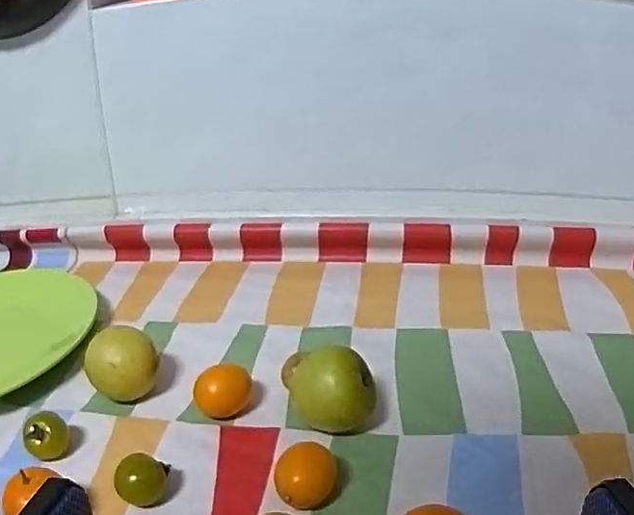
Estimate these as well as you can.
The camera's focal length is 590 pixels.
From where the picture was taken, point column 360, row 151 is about 52.0 centimeters away.
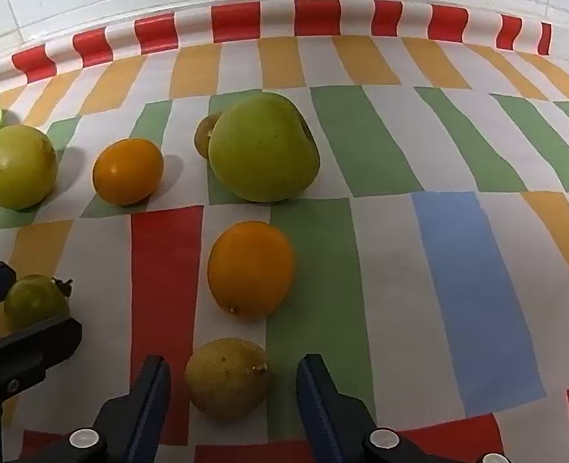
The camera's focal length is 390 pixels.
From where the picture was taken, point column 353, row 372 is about 12.8 centimeters away.
